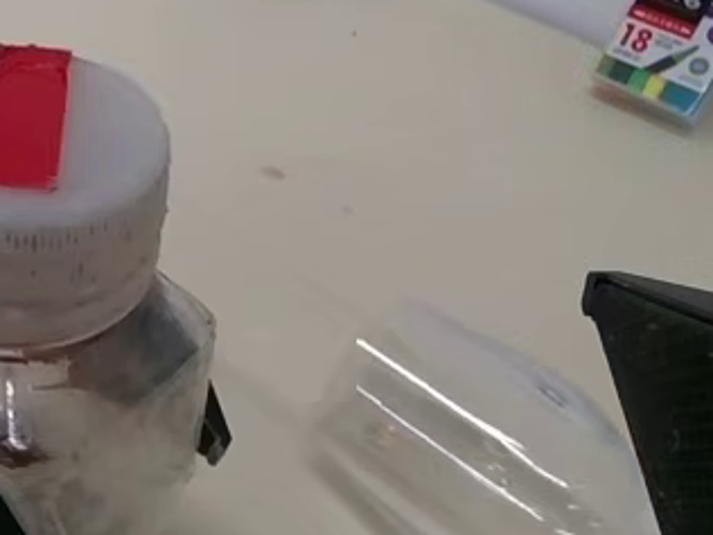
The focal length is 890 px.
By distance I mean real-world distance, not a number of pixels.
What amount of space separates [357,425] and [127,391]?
0.179 metres

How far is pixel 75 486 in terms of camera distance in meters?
0.130

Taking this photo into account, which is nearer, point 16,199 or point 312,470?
point 16,199

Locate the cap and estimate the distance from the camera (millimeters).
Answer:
[14,199], 109 millimeters

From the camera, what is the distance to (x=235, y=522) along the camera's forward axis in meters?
0.260

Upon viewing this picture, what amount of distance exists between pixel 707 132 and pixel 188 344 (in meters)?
0.529

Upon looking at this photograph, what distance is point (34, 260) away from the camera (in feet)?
0.365

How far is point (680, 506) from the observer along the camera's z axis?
92 mm

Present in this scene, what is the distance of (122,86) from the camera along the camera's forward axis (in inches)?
5.05

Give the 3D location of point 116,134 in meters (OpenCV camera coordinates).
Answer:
(-0.034, -0.019, 0.121)

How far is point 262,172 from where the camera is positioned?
0.412 m

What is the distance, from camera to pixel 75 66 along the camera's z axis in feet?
0.418

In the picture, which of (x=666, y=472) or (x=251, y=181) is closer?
(x=666, y=472)

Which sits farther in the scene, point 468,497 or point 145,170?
point 468,497

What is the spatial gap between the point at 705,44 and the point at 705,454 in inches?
21.74

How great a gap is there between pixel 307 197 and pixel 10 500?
0.293m

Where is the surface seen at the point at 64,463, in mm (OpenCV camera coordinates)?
(-43, 29, 127)

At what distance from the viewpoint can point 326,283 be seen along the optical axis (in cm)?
35.8
